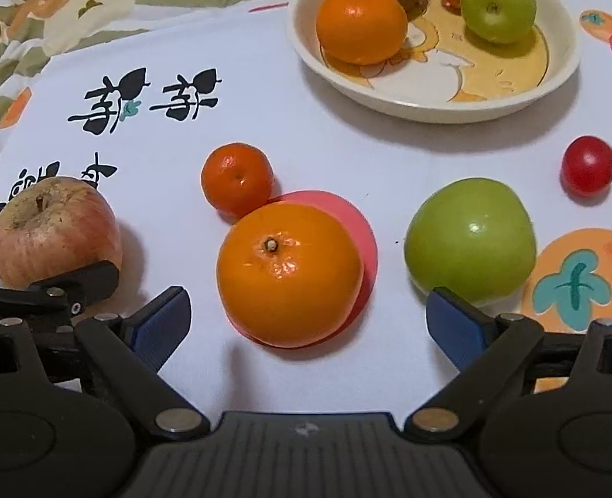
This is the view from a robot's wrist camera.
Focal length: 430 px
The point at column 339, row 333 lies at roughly 19.1 centimeters from the camera.
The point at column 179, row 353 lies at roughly 19.7 centimeters from the camera.
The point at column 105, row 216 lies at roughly 19.3 centimeters from the camera.
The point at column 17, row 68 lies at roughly 68.8 centimeters from the camera.
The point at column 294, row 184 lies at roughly 23.2 centimeters from the camera.
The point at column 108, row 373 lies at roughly 7.1 centimeters from the camera.
